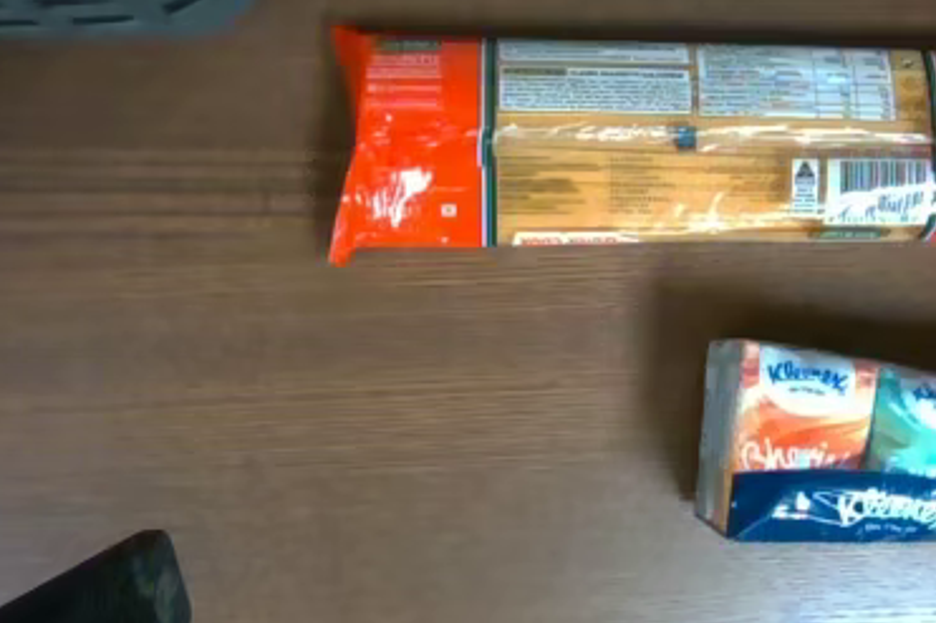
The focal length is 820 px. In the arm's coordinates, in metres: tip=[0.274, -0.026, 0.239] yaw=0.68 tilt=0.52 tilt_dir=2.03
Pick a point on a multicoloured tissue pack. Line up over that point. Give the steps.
Multicoloured tissue pack: at (859, 450)
Spot straight below the gripper: (519, 409)
Gap right in the picture: about 0.118 m
Gap up in the picture: about -0.010 m
Picture right, in the arm's axes = (cos(yaw), sin(yaw)) = (cos(0.68), sin(0.68)) = (0.778, 0.629)
Picture up, in the arm's axes = (-sin(yaw), cos(yaw)) = (-0.629, 0.778)
Move = gap right * picture right + gap up * picture up = 0.118 * (0.778, 0.629) + (-0.010) * (-0.629, 0.778) = (0.098, 0.066) m
Goal = tip + move = (0.274, -0.026) + (0.098, 0.066) = (0.372, 0.040) m
Length of the move = sqrt(0.098^2 + 0.066^2) = 0.118 m
Lined up to begin with (within 0.02 m)? 0.118 >= 0.02, so no
